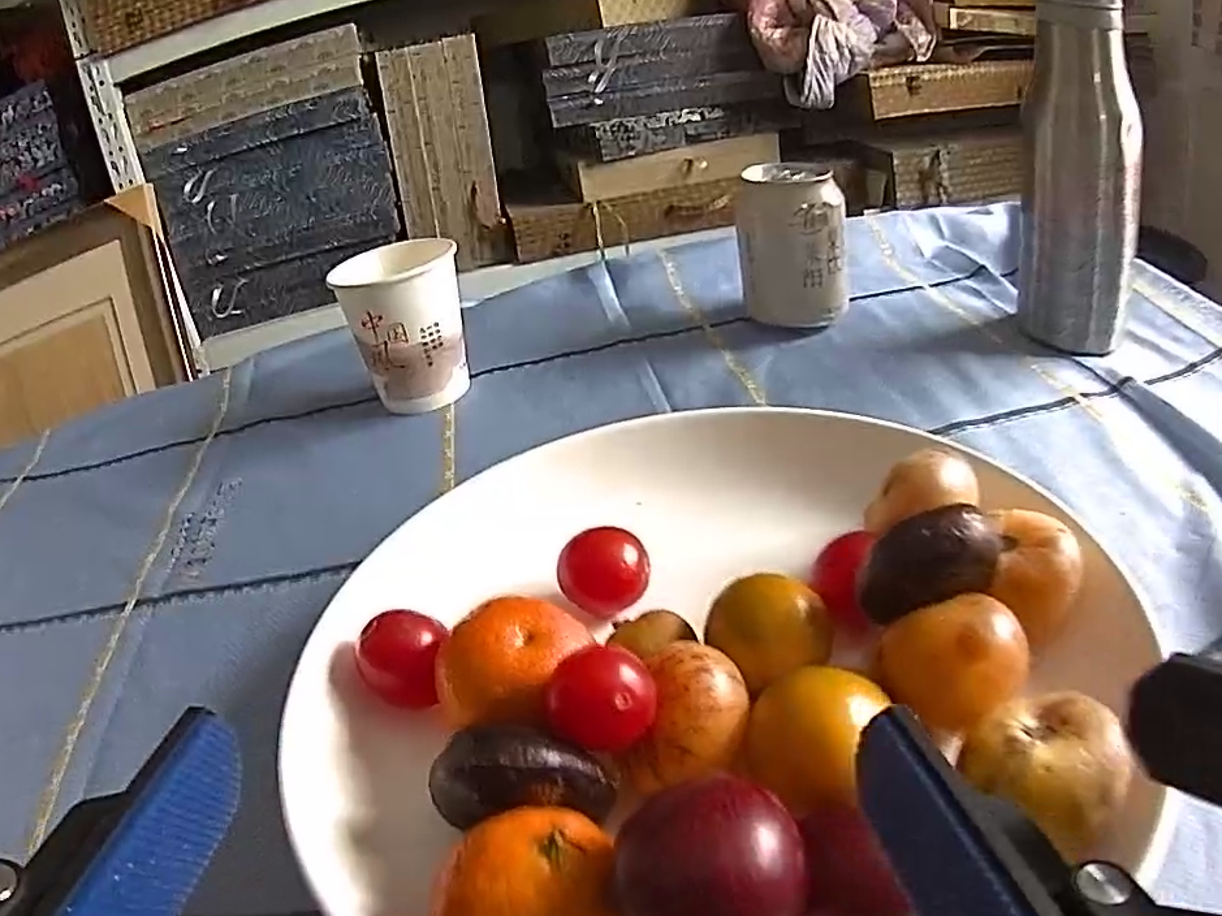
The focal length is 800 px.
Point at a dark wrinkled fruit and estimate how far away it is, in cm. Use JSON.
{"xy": [927, 545], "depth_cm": 19.4}
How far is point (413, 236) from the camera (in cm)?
126.3
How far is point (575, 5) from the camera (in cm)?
111.0
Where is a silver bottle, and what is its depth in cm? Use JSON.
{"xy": [1078, 161], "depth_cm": 32.3}
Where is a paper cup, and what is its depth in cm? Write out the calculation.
Position in the image: (401, 337)
Edges: (350, 333), (462, 320)
Size in the image = sqrt((462 - 350)^2 + (333 - 320)^2) = 113 px
True size: about 6.1 cm
Depth = focal length * true size / size in the image = 800 * 6.1 / 113 = 43.2 cm
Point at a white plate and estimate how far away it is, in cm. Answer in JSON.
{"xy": [687, 489], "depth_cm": 30.8}
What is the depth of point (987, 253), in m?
0.488
